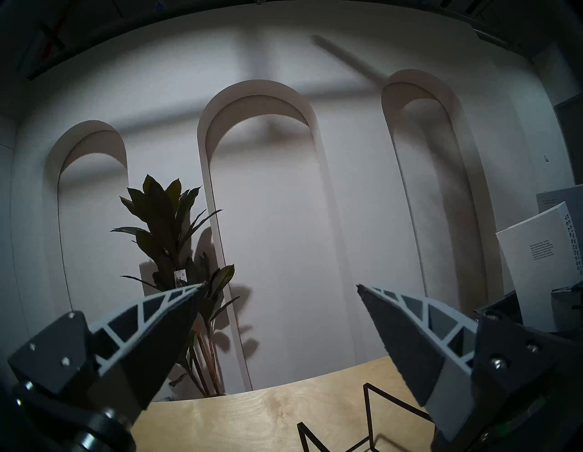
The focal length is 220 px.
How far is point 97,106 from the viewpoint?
1329 millimetres

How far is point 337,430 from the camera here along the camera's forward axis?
13.29 inches

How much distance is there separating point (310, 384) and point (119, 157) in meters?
1.867

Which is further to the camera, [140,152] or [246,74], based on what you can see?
[246,74]

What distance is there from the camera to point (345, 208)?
141.2cm

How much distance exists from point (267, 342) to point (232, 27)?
92.05 inches

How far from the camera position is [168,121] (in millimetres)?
1361

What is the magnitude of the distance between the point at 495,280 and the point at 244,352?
207.0cm

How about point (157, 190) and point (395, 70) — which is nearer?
point (157, 190)

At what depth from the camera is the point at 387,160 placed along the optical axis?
4.781 feet

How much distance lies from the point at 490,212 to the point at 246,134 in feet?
6.550

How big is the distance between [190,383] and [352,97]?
7.164 ft

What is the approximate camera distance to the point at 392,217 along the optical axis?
143.0 centimetres

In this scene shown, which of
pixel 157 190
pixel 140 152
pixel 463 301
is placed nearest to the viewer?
pixel 157 190

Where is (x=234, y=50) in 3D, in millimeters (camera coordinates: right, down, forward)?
(-374, -1257, 1437)

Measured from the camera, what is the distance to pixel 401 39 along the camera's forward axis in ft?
5.124

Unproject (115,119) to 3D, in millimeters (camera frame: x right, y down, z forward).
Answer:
(-1184, -729, 1334)

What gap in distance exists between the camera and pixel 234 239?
5.034ft

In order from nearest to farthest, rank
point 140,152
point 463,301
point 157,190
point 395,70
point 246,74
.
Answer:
point 157,190, point 140,152, point 246,74, point 395,70, point 463,301

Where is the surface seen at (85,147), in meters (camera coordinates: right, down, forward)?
(-1.591, -0.614, 1.480)

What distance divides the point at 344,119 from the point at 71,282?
2.350 metres

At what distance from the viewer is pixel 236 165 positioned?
1.568 m
